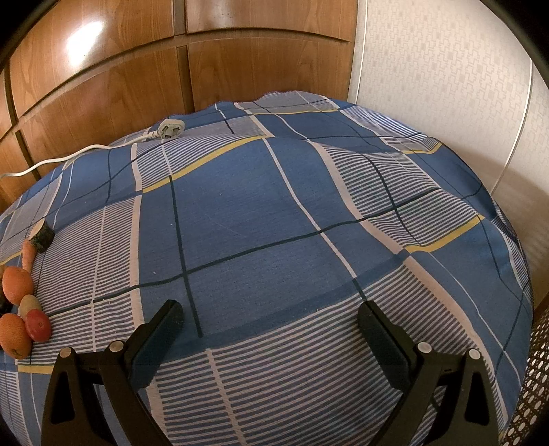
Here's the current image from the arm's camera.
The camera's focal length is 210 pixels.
[request] Seen from the camera, which is farther off, the spot at pixel (179, 105) or the spot at pixel (346, 296)?
[reply] The spot at pixel (179, 105), it's more distant.
[request] What margin of depth does the spot at pixel (116, 196) have over the spot at pixel (284, 246)?
[reply] Just about 3.7 centimeters.
[request] How far is the spot at pixel (346, 296) from the white plug located at (167, 129)?
[reply] It comes to 29.0 centimeters.
[request] What's the camera's distance to the spot at pixel (278, 110)?
[reply] It's roughly 32.3 centimeters from the lens.
[request] Assess if the white plug located at (167, 129) is at a larger distance from the camera than the spot at pixel (132, 265).
[reply] Yes.
[request] is the camera less than 9 centimeters away from the spot at pixel (190, 210)
[reply] No.
[request] What is the Euclidean distance between the spot at pixel (116, 196) and the spot at pixel (284, 246)?
[reply] Looks like 18.6 centimeters.
